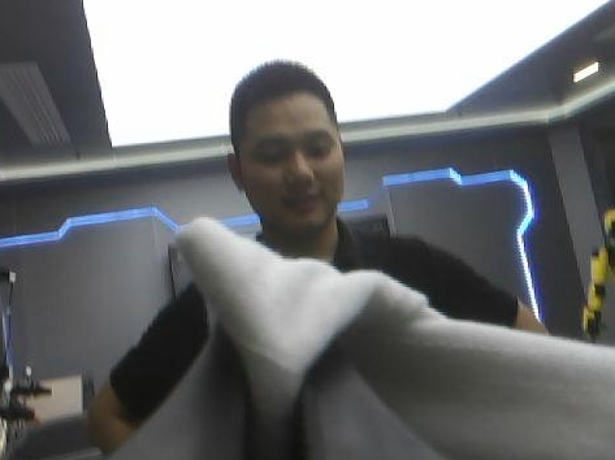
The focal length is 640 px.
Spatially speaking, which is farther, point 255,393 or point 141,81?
point 141,81

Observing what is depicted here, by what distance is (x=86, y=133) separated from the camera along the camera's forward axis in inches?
168.78

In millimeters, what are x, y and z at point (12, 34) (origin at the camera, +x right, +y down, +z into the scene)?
(-1305, -866, 2737)

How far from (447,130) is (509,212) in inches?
35.09

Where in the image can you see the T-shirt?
[287,290]

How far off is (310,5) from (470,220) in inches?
120.89

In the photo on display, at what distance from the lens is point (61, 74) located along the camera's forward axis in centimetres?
324.7

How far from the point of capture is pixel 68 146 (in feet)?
15.081

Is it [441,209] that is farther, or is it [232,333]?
[441,209]

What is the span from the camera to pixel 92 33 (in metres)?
2.901

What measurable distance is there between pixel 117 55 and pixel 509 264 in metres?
3.743

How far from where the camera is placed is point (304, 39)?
3.391 metres

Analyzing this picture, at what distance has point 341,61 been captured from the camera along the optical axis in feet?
12.485

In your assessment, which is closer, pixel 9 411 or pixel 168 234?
pixel 9 411

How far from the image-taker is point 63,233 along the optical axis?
5.047 meters

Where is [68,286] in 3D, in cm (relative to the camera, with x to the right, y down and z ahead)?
(-185.5, 43.9, 495.2)

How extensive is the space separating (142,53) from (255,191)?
2.615 m

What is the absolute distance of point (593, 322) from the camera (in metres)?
4.412
